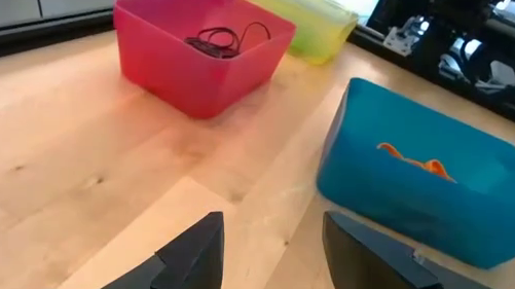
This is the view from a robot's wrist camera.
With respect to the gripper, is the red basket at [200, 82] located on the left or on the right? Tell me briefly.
From what I can see, left.
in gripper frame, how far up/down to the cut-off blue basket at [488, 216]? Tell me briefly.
Move the gripper 5.7 cm down.
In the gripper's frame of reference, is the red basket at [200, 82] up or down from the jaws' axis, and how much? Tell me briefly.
Shift 3.2 cm up.
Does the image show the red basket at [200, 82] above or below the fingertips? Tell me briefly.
The red basket at [200, 82] appears above the fingertips in the image.
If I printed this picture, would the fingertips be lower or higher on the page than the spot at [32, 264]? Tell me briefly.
In the picture, the fingertips appear higher than the spot at [32, 264].
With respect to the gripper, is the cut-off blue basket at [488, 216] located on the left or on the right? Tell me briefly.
From what I can see, right.
